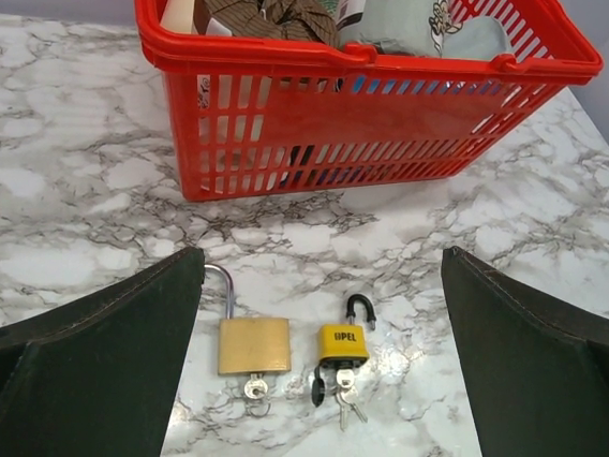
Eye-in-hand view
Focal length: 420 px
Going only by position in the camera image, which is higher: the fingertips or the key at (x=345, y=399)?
The fingertips
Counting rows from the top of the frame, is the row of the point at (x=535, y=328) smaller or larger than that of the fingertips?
Larger
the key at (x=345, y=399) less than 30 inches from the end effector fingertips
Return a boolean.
True
